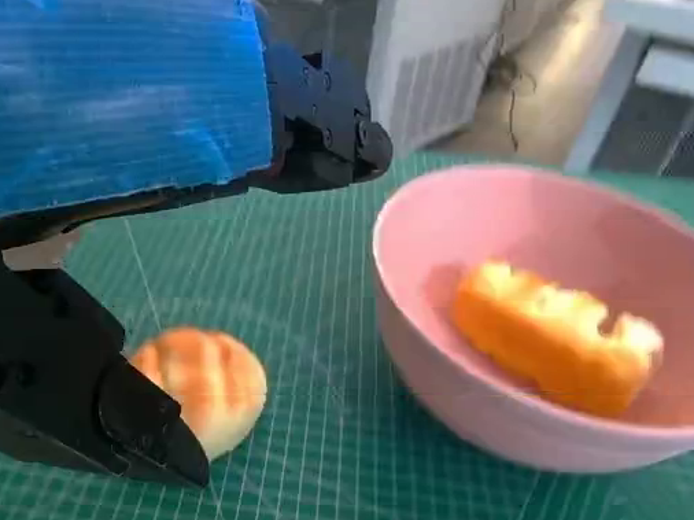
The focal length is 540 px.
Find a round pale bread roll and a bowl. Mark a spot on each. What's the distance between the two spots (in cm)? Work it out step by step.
Round pale bread roll: pixel (209, 372), depth ≈ 25.5 cm
Bowl: pixel (571, 229), depth ≈ 34.9 cm
Gap in the image plane ≈ 23.7 cm
Depth gap = 34.9 − 25.5 = 9.4 cm
Total distance = √(gap in the image plane² + depth gap²) = √(23.7² + 9.4²) = 25.5 cm
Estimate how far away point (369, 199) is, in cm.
46.8
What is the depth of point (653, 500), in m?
0.273
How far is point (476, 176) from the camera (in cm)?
33.1
